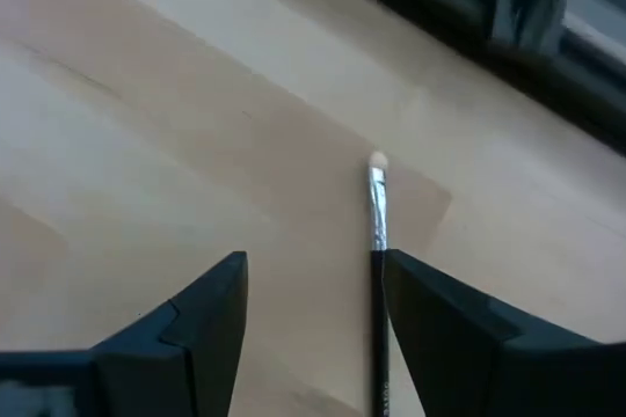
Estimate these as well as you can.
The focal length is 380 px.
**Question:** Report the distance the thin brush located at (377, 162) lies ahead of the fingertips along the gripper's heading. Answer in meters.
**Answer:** 0.047

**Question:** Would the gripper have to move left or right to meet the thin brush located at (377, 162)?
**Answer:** right

